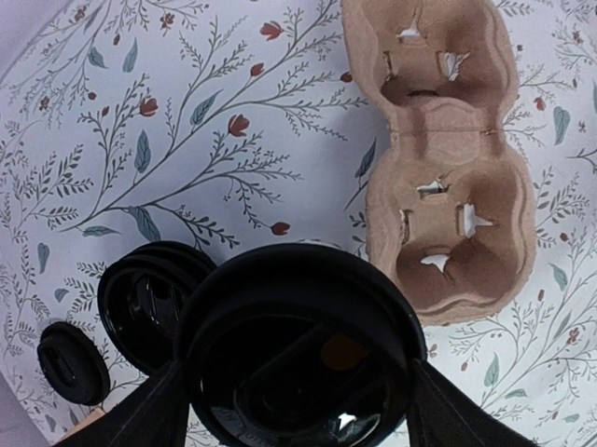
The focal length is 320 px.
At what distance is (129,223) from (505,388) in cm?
33.3

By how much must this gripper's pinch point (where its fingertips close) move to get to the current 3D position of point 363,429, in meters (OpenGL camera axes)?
(0.023, -0.022, 0.000)

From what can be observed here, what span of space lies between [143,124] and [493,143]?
0.769 feet

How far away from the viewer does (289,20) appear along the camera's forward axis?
7.72 inches

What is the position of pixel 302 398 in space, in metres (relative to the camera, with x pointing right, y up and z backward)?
(0.002, -0.060, -0.095)

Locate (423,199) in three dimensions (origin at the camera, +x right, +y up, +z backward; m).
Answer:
(0.083, 0.013, -0.196)

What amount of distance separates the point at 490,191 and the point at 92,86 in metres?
0.309

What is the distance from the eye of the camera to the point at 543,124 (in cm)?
18.4

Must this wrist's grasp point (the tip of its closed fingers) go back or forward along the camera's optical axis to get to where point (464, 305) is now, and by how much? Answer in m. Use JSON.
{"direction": "forward", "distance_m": 0.063}

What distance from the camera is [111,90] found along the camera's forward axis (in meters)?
0.212

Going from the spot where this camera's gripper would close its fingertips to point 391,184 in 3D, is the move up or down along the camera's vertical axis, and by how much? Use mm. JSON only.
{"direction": "up", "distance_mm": 69}

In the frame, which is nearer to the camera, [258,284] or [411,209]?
[258,284]

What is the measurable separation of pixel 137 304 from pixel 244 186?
0.348 feet

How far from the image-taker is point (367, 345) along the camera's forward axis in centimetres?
8.3

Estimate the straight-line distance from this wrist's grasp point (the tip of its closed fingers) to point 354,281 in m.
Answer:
0.037

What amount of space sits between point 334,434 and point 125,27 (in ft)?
1.003

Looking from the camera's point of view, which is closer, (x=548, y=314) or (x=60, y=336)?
(x=548, y=314)

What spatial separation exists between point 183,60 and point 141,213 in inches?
4.66

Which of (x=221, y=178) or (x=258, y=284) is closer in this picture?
(x=258, y=284)

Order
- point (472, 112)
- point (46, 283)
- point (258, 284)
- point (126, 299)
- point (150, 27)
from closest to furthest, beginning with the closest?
point (258, 284)
point (472, 112)
point (126, 299)
point (150, 27)
point (46, 283)

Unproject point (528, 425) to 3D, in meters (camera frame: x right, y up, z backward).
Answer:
(0.221, -0.196, -0.201)

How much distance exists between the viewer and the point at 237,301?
8.8 centimetres

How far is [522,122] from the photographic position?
0.610ft

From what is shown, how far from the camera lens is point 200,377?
0.090 meters

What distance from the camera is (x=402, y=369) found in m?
0.084

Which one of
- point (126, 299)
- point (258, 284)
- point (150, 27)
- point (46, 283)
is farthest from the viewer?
point (46, 283)

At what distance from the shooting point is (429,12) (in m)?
0.164
